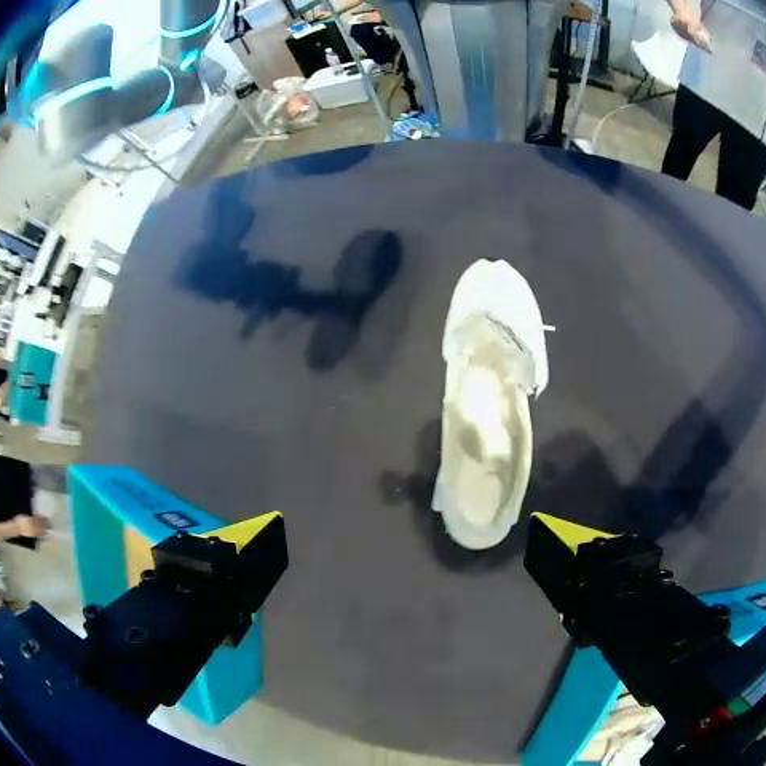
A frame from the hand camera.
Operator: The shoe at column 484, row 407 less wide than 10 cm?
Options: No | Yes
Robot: Yes
